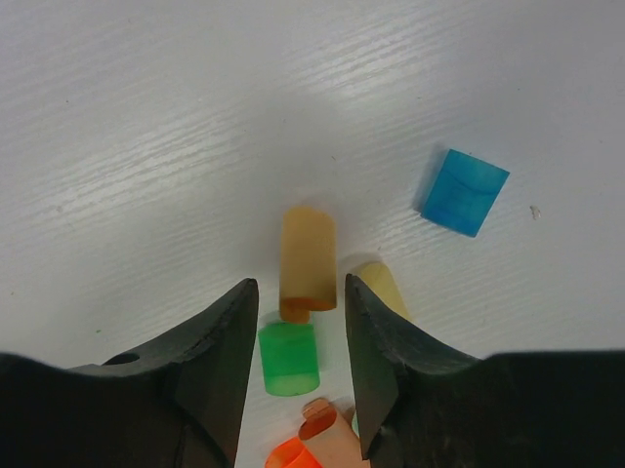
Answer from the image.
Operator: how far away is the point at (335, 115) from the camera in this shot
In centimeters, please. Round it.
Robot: 16 centimeters
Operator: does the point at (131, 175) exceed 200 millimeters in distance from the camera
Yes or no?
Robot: No
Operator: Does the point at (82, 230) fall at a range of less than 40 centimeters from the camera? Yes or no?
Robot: Yes
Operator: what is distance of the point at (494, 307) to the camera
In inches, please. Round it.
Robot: 7 inches
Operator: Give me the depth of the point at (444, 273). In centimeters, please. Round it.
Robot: 18 centimeters
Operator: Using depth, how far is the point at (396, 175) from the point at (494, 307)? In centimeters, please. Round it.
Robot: 8 centimeters
